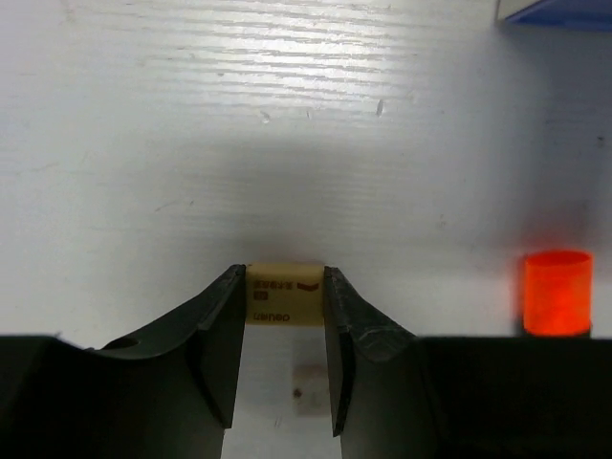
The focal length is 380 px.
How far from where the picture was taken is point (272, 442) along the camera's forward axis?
0.187 m

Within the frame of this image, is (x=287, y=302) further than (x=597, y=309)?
No

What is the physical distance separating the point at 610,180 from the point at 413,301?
0.311 feet

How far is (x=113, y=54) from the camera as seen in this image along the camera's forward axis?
0.450 ft

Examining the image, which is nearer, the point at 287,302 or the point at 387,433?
the point at 387,433

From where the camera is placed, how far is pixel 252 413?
0.182 metres

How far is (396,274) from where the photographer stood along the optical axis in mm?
163

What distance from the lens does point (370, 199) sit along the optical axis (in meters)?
0.154

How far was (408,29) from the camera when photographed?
13.7cm

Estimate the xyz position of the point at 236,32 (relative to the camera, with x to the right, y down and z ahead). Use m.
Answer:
(-0.023, -0.073, 0.136)

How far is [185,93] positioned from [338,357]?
0.110 metres

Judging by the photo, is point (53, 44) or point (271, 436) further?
point (271, 436)

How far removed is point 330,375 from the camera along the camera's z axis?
11.7 centimetres

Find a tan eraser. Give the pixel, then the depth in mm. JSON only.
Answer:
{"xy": [283, 296], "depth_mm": 147}

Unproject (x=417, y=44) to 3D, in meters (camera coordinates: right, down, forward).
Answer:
(0.044, -0.070, 0.138)

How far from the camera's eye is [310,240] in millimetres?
158

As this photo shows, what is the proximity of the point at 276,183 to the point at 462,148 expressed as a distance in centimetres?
7.5

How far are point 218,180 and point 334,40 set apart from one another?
0.225ft
